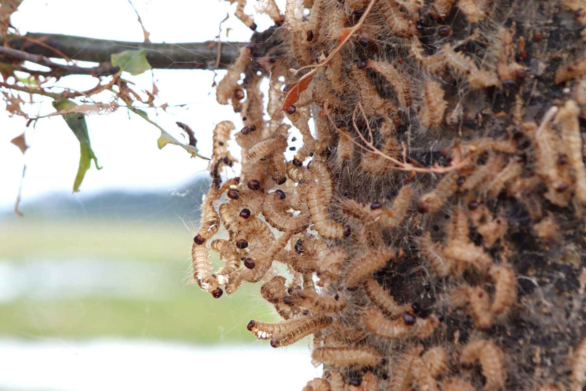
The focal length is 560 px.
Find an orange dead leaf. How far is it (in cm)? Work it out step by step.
Pixel: (295, 92)
Opposite edges: (281, 109), (312, 75)
Size in the image = √((312 − 281)² + (109 − 75)²) = 46 px
Actual size ≈ 1.6 cm
Depth = focal length × actual size ÷ size in the image = 560 × 1.6 ÷ 46 = 19.5 cm
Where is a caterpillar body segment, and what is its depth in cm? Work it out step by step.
Pixel: (348, 356)
Opposite edges: (312, 355), (381, 357)
Size in the image = √((381 − 312)² + (357 − 355)²) = 69 px
Actual size ≈ 2.1 cm
Depth = focal length × actual size ÷ size in the image = 560 × 2.1 ÷ 69 = 17.0 cm
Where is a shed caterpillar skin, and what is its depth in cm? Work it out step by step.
Pixel: (380, 211)
Opposite edges: (344, 212), (408, 206)
Size in the image = √((408 − 344)² + (212 − 206)²) = 64 px
Actual size ≈ 1.9 cm
Depth = focal length × actual size ÷ size in the image = 560 × 1.9 ÷ 64 = 16.6 cm
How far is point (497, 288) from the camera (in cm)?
14.1
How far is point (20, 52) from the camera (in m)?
0.223
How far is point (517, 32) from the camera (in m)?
0.147
